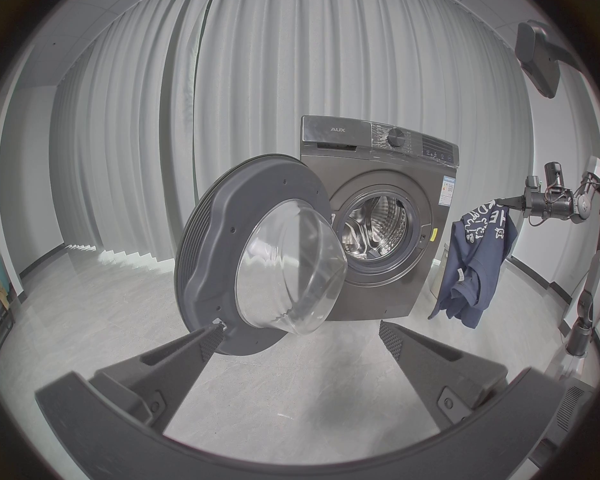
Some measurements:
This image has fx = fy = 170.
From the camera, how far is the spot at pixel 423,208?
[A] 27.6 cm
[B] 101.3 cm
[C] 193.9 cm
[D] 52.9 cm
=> D
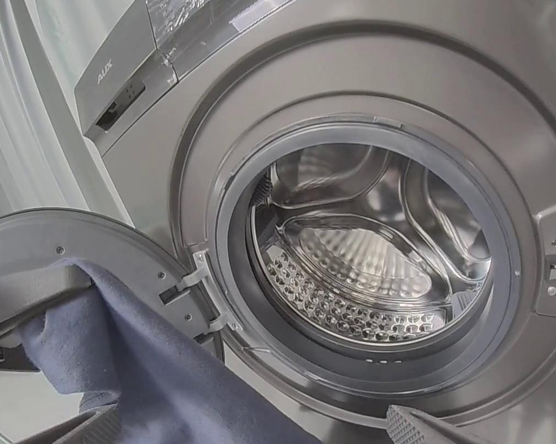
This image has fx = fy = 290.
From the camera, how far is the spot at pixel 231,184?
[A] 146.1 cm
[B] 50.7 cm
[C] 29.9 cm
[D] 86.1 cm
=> C
